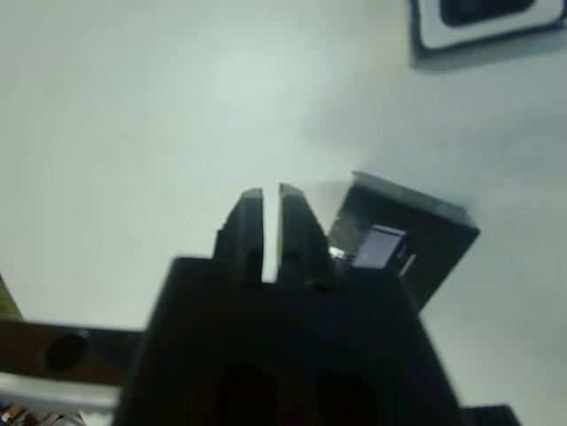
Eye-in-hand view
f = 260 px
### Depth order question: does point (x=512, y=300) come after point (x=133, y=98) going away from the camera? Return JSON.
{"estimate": false}

